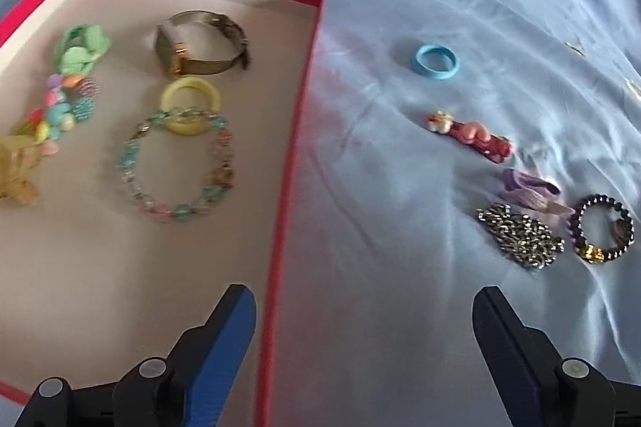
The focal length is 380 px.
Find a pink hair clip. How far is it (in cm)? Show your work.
Location: (469, 133)
Edge pixels: (430, 114), (511, 154)
Span in pixels = sqrt((511 - 430)^2 + (154 - 114)^2) = 90 px
Actual span: about 5.9 cm
Distance from the camera = focal length * actual span / span in pixels = 380 * 5.9 / 90 = 24.9 cm
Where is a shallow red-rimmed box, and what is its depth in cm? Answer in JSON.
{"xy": [76, 288], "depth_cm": 12.6}
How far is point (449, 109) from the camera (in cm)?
25.9
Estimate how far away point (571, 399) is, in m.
0.063
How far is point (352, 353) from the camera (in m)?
0.150
